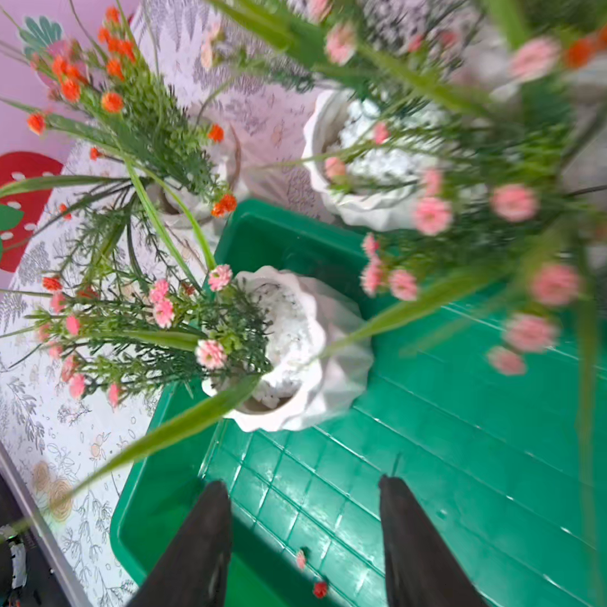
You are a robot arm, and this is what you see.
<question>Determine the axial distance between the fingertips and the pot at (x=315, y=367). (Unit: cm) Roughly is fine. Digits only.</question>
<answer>10</answer>
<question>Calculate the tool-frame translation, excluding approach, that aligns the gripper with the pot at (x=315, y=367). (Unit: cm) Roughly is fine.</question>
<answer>right 1, then down 3</answer>
